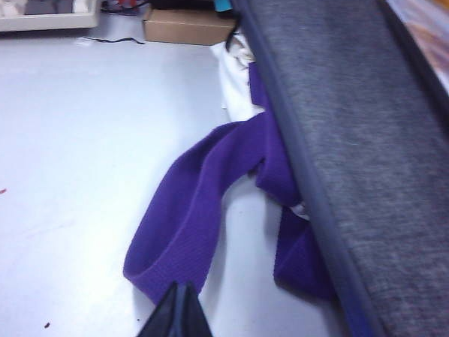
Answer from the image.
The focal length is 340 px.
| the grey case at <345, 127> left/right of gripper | right |
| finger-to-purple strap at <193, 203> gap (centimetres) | 11.9 |
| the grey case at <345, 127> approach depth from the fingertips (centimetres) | 12.6 |
